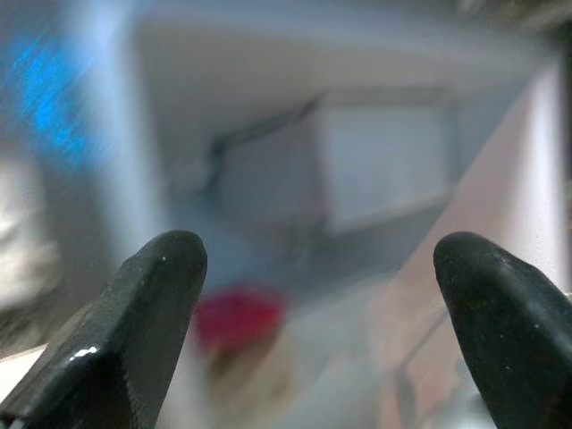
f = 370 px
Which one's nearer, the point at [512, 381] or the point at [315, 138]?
point at [512, 381]
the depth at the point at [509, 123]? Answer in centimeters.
36.5
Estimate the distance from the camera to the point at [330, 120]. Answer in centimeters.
31.3
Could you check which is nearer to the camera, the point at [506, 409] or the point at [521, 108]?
point at [506, 409]
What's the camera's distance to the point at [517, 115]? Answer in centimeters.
35.8
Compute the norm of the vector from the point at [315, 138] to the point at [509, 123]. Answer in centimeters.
20.6
